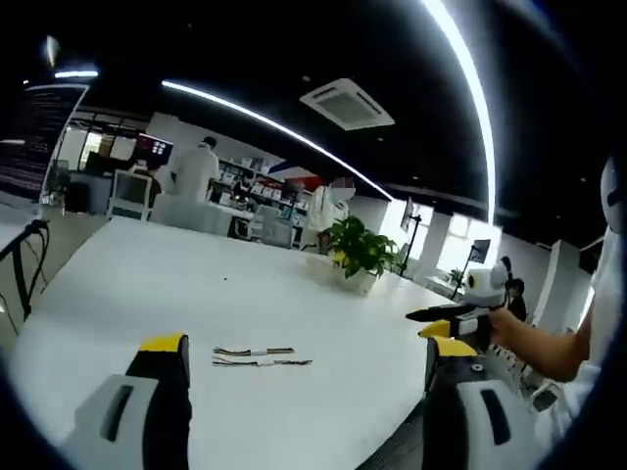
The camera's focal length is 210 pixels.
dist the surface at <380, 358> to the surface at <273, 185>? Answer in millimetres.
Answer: 5956 millimetres
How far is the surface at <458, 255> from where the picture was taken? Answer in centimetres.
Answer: 422.7 centimetres
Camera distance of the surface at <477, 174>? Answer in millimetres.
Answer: 2667 millimetres
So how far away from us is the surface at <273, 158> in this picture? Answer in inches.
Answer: 231.4 inches
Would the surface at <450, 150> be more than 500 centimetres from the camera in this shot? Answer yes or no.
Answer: no
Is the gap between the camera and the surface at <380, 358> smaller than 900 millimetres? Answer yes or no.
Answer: yes
